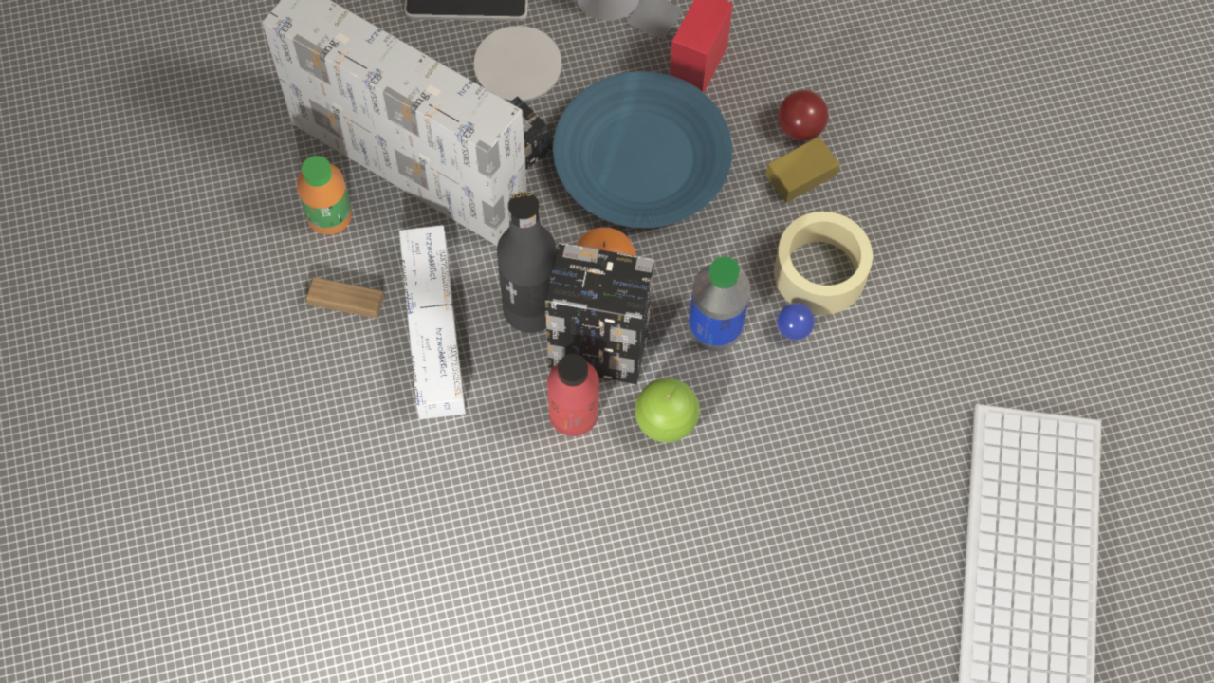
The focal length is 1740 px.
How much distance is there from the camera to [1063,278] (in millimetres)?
1891

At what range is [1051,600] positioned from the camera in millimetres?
1731

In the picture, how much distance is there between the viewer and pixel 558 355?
1.80 m

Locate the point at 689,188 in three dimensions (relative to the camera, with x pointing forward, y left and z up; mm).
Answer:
(1921, -92, 169)

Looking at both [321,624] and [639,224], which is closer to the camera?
[321,624]

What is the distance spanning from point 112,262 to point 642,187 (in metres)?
0.58

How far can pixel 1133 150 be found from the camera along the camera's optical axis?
6.417 ft

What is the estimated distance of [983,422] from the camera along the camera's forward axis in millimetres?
1807

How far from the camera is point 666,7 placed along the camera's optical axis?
2023 millimetres

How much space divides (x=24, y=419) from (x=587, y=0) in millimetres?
773

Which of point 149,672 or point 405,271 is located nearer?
point 149,672

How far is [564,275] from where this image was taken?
1697mm

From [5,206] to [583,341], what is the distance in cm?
67.2

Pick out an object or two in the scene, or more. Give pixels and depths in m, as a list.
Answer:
- tile [654, 17]: 2.017 m
- box [599, 309]: 1.683 m

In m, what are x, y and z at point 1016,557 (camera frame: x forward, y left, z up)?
(1.746, -0.410, -0.216)

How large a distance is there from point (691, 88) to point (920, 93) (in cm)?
26.3

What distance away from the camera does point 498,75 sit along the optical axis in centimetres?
198.2
